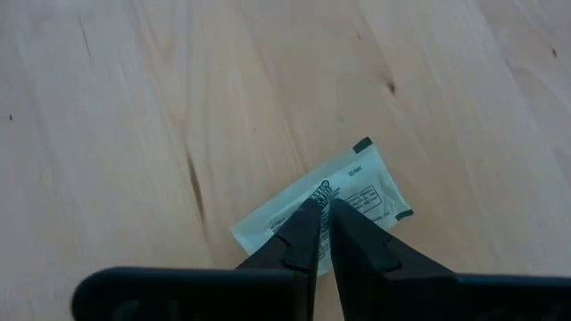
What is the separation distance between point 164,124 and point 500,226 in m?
0.13

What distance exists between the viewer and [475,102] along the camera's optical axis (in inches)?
4.27

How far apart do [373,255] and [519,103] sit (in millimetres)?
92

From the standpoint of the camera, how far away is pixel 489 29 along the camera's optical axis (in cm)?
11.2

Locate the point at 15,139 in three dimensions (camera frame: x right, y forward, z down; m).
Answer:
(-0.102, 0.107, -0.009)

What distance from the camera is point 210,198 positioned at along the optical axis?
105 mm

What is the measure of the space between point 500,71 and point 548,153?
0.04 m

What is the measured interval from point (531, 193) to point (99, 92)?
0.544 feet

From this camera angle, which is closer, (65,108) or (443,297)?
(443,297)

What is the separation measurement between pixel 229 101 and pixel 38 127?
0.07 meters

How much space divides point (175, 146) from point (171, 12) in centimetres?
5.3

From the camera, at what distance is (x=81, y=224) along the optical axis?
10.4cm

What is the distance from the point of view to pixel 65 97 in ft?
0.36

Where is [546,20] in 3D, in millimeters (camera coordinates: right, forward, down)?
(101, 112, -56)

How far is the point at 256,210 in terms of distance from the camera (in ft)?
0.34

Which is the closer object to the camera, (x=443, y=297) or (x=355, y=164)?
(x=443, y=297)

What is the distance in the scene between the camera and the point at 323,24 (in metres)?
0.11

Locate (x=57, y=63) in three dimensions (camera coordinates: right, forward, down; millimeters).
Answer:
(-89, 110, -39)

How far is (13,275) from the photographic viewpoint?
102 mm

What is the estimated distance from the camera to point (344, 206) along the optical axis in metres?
0.10
